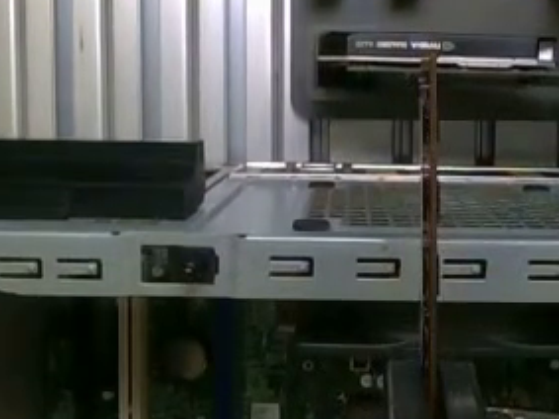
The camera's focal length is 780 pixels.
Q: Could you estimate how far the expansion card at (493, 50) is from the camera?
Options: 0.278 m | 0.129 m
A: 0.278 m
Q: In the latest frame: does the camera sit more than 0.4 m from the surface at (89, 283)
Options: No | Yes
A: No
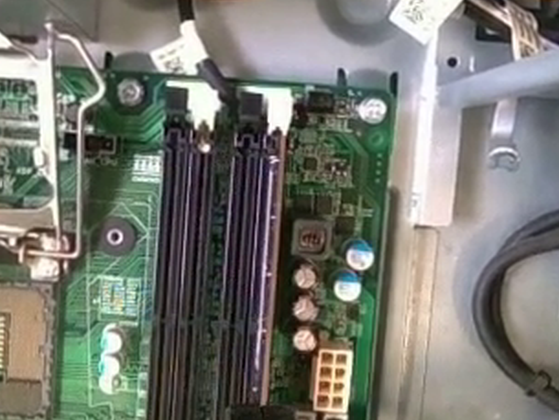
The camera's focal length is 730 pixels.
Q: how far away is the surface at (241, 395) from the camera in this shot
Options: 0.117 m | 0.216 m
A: 0.216 m
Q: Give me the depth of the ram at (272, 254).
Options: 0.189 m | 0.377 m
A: 0.189 m
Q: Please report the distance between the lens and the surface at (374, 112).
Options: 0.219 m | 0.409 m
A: 0.219 m
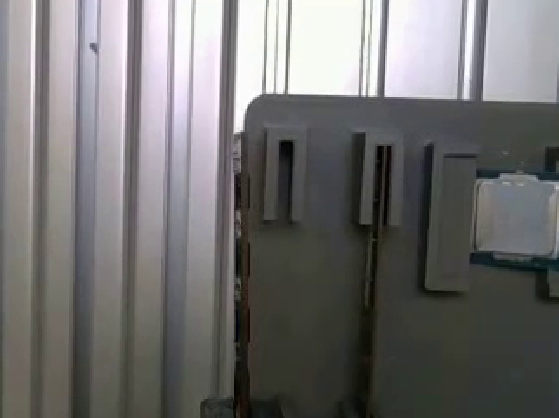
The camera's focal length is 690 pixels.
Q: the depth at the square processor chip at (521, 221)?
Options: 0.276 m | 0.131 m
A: 0.276 m
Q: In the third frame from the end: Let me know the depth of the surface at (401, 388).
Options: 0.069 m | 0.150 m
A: 0.150 m
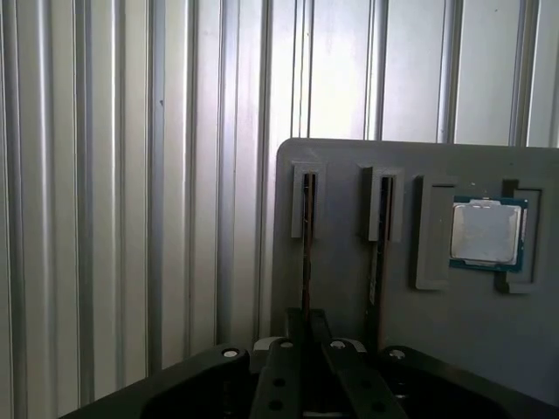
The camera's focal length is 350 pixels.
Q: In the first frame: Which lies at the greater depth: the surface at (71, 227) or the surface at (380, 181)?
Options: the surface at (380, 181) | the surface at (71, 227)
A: the surface at (380, 181)
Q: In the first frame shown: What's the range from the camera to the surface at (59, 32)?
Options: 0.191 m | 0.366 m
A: 0.366 m
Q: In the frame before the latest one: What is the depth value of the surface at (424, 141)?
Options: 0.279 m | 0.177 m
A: 0.279 m
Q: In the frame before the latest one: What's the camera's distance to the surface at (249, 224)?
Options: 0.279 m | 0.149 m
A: 0.279 m
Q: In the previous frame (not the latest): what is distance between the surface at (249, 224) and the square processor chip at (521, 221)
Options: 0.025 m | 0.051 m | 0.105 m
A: 0.105 m
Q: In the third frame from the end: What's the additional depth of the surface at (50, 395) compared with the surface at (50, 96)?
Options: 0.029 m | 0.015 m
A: 0.029 m
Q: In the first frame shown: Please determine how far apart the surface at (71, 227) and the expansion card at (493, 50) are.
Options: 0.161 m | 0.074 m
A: 0.161 m
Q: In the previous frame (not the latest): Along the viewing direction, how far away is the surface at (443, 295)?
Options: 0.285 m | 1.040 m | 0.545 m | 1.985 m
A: 0.285 m
